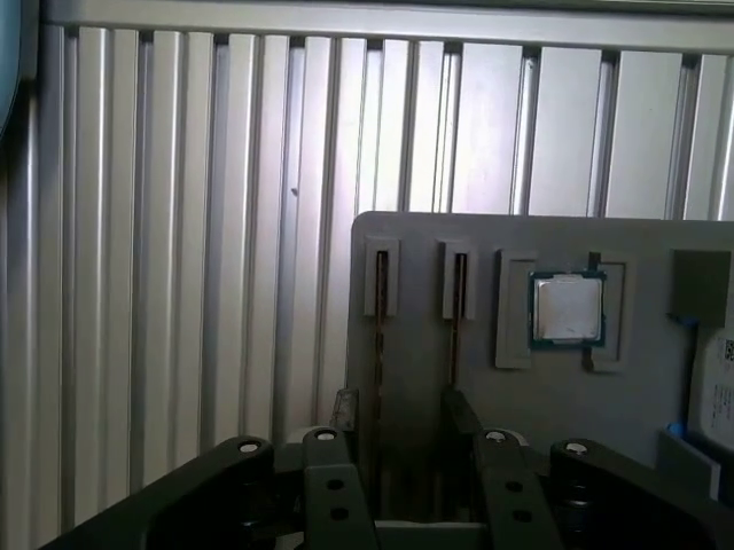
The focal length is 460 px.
[request] the square metal-topped processor chip at column 567, row 309 vs the spot at pixel column 68, row 403, which is further away
Tell me briefly.
[reply] The spot at pixel column 68, row 403.
[request] Camera-to-grey holder tray at column 642, row 413 range? Use inches. Answer in a sentence.
[reply] The camera is 9.0 in from the grey holder tray at column 642, row 413.
[request] Which one's further back, the spot at pixel column 449, row 531 or the spot at pixel column 256, row 303? Answer in a sentence.
[reply] The spot at pixel column 256, row 303 lies farther out.
[request] For this image, is the spot at pixel column 319, row 169 less than 4.9 in away from the camera? Answer yes or no.
[reply] no
[request] Are the camera and the spot at pixel column 481, row 217 separated by more than 20 in? Answer yes or no.
[reply] no
[request] Tell me how far into the scene the spot at pixel column 498, row 141 sits, measured from the camera. Use inches. Tell me briefly.
[reply] Looks like 9.0 in.
[request] So how far away from us is the spot at pixel column 717, row 408 in this picture? Use inches. Tell me briefly.
[reply] 8.1 in, roughly.
[request] distance from the grey holder tray at column 642, row 413 to the square metal-topped processor chip at column 567, row 309? Use inches. Tell me briefly.
[reply] Close to 2.8 in.
